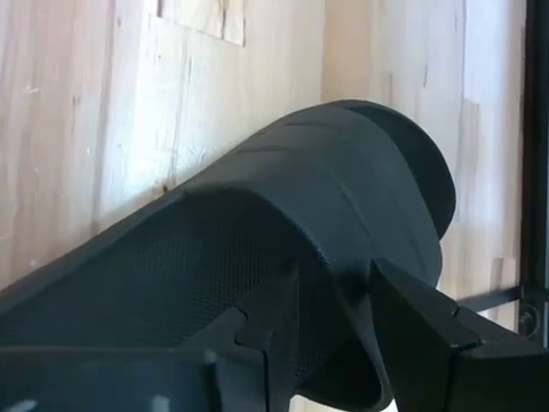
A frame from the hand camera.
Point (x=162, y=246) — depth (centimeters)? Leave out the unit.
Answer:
12.2
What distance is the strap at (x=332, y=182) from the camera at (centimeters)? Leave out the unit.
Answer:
12.3
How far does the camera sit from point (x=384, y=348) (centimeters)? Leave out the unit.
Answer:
9.0
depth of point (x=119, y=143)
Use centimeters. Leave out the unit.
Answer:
14.0
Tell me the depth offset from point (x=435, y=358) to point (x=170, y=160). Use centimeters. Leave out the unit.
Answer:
8.6
